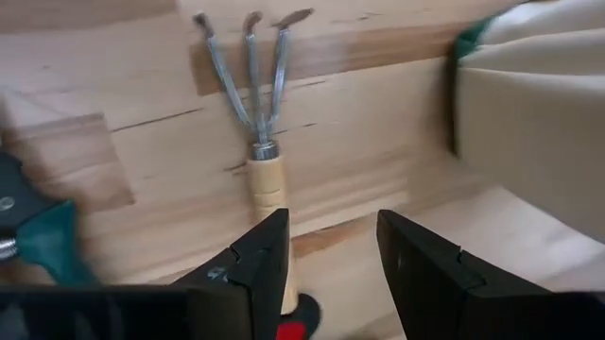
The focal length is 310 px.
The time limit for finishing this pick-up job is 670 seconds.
- I need to know: is point <148, 112> nearer the camera than point <349, 191> is? (Y/N)
- Y
- How distant is the wooden-handled fork at <257, 123> from point <207, 156>? A rough figure will do.
- 31 mm
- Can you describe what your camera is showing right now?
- I see a three-pronged hand tool with a wooden handle on a wooden surface, with a green and black object to the left, a cream-coloured fabric item with green trim to the right, and my black gripper fingers at the bottom.
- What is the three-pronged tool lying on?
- It is lying on a wooden surface.
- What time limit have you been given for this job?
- The time limit is 670 seconds.
